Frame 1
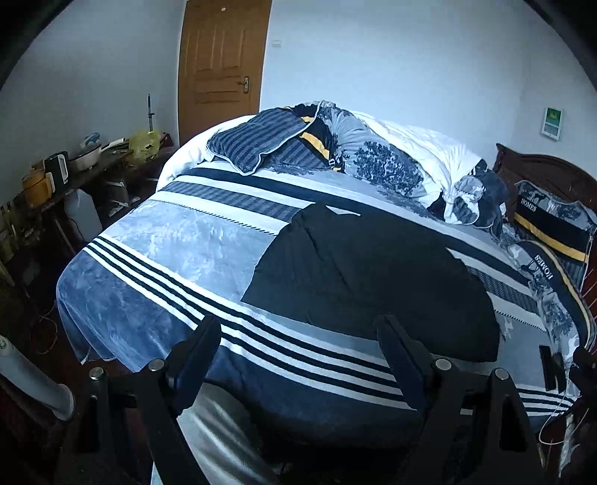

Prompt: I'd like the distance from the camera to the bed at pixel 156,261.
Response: About 47 centimeters

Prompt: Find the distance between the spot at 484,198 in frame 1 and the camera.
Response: About 79 centimeters

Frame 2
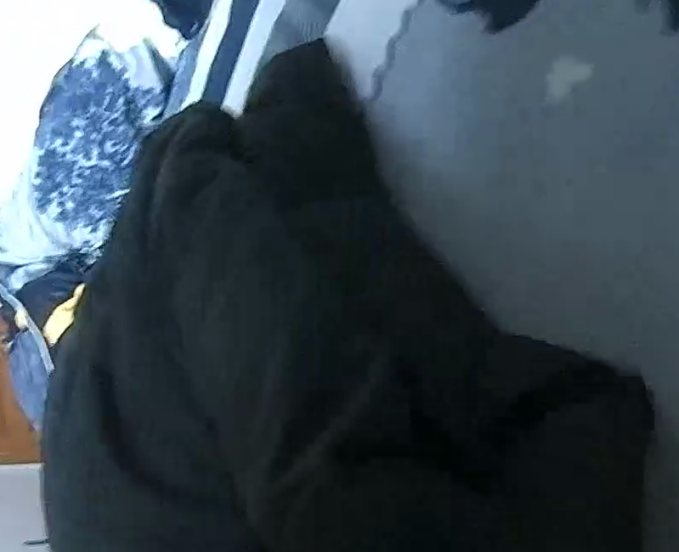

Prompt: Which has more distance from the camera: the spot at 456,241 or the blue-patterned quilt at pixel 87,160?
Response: The blue-patterned quilt at pixel 87,160

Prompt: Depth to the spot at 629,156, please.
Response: About 10 centimeters

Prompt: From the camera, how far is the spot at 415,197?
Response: About 17 centimeters

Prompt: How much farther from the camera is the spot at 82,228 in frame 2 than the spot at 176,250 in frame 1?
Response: 32 centimeters

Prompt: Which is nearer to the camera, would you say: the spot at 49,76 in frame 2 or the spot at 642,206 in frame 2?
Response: The spot at 642,206 in frame 2

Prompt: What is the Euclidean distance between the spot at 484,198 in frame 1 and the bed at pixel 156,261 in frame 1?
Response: About 129 centimeters

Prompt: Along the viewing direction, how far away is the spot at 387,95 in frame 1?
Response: About 148 centimeters

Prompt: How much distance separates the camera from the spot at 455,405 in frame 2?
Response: About 10 centimeters

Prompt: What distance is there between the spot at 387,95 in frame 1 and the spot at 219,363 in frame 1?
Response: About 213 centimeters

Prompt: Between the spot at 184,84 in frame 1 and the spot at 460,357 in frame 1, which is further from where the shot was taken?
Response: The spot at 184,84 in frame 1

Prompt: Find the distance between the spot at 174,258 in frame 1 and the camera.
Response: About 48 centimeters

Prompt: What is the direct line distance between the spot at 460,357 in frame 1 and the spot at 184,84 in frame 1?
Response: About 295 centimeters

